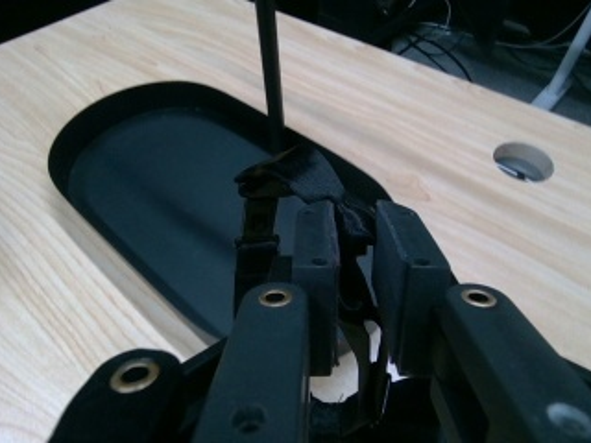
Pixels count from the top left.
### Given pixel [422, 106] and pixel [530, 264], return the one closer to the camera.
pixel [530, 264]

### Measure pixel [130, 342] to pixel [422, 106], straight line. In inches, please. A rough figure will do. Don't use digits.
thirteen inches

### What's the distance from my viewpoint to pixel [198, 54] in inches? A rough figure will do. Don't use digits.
eighteen inches

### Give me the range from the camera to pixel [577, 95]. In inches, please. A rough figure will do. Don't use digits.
fifty-eight inches

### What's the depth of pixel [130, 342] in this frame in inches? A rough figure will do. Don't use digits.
ten inches

